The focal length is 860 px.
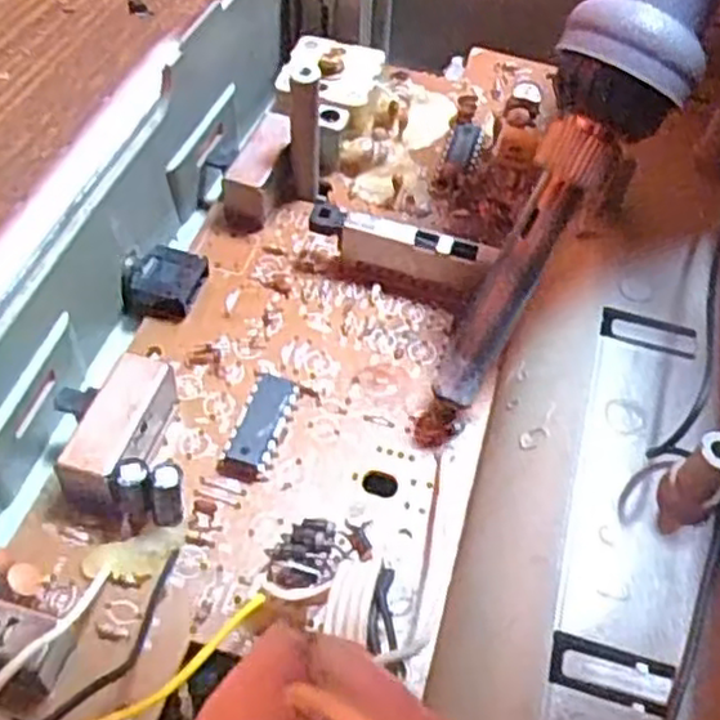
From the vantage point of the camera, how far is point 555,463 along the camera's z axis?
13.8 cm

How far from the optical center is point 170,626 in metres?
0.135

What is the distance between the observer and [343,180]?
0.193 meters

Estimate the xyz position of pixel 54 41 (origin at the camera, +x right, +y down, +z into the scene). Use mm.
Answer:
(-90, -94, 250)

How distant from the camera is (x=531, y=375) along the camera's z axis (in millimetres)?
153

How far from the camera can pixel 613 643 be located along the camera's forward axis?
12.2cm

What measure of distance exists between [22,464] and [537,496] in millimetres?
88

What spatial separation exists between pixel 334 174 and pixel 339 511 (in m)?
0.082

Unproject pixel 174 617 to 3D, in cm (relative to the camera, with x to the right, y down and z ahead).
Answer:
(-2.8, 3.9, 13.6)

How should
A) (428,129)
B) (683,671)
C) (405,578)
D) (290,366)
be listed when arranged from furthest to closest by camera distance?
(428,129), (290,366), (405,578), (683,671)

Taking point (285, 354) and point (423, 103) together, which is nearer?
point (285, 354)

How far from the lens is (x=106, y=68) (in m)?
0.246

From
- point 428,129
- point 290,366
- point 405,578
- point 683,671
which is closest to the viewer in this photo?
point 683,671

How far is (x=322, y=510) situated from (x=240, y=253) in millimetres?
61

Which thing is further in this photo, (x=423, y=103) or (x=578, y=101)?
(x=423, y=103)

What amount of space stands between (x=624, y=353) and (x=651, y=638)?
4.9 cm

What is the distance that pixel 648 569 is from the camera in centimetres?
12.8

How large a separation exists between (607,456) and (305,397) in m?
0.055

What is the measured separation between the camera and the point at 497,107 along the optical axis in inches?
8.31

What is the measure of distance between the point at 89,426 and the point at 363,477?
4.7cm

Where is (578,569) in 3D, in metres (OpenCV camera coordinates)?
(0.032, 0.031, 0.127)

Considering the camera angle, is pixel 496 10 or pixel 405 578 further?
pixel 496 10

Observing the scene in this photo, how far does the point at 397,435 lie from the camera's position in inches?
6.20
